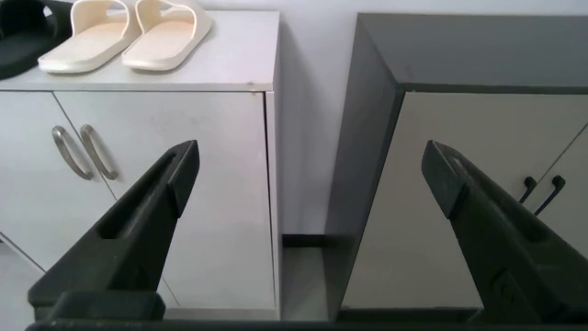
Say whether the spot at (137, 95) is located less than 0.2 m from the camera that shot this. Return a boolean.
False
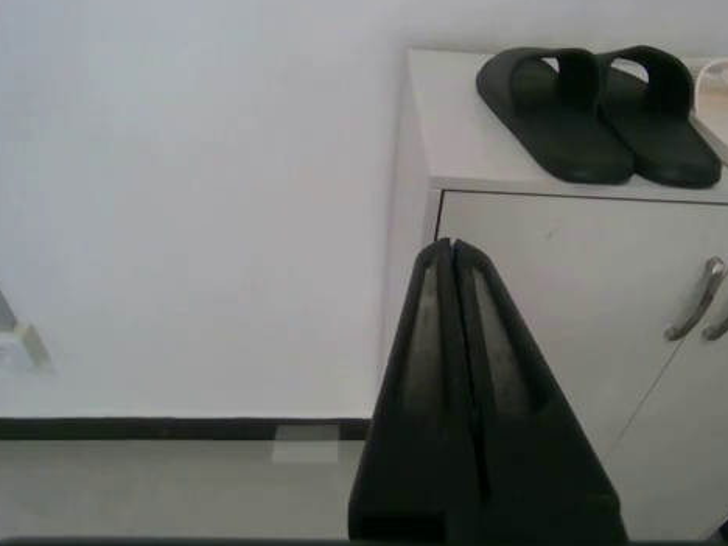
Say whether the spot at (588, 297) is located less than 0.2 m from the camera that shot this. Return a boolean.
False
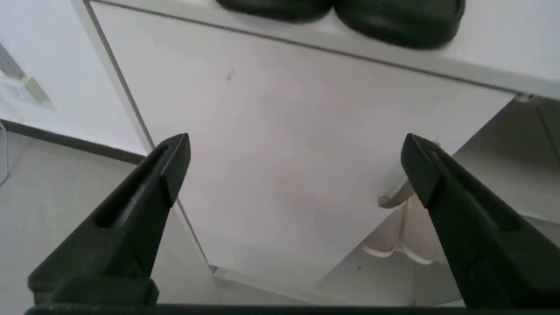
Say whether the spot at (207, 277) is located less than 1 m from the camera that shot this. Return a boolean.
True
